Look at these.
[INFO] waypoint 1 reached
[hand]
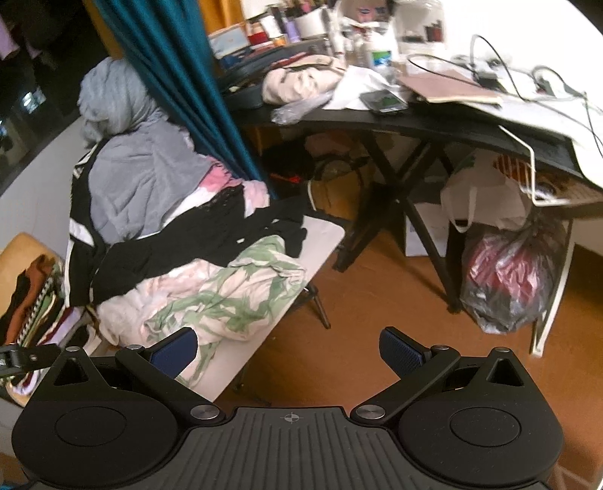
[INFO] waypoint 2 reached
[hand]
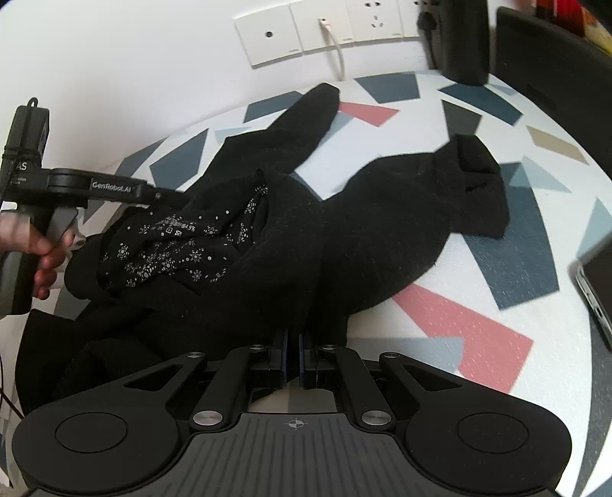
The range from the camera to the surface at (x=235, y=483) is 38 millimeters.
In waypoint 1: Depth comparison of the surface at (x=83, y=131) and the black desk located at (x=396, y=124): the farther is the surface at (x=83, y=131).
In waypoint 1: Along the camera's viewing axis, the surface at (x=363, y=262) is 1111 millimeters out.
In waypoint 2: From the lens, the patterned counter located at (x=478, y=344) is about 146 millimeters away.
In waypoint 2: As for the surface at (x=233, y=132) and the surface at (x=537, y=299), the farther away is the surface at (x=233, y=132).
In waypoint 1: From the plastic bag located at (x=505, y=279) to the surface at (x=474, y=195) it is 270 millimeters.
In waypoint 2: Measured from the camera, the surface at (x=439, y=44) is 309 millimeters away.
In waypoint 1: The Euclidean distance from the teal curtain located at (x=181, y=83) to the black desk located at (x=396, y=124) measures 522 millimeters.
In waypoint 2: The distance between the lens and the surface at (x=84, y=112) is 388 millimeters.
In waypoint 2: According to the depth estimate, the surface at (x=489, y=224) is 179 millimeters from the camera.
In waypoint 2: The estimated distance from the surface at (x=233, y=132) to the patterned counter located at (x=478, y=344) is 392 millimeters.
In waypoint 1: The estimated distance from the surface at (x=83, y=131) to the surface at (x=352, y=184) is 962 millimeters.
